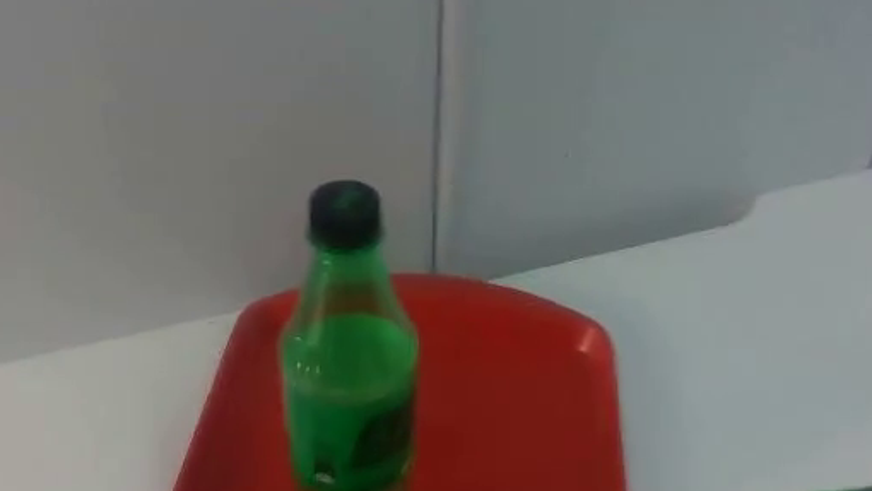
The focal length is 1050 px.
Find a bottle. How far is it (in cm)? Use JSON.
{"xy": [349, 344], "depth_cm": 44.2}
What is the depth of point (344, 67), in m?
0.653
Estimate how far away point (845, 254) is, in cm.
81.0
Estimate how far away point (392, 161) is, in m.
0.710
